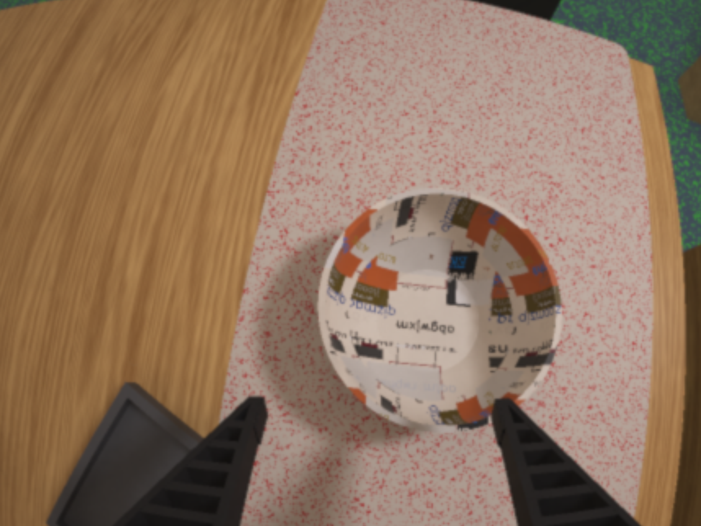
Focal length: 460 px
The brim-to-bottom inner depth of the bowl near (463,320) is 4.3 cm.
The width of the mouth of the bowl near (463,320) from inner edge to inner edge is 10.2 cm.
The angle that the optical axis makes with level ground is 74°.
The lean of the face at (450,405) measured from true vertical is 32°.
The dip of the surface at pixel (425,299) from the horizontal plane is 0°.
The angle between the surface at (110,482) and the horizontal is 0°.
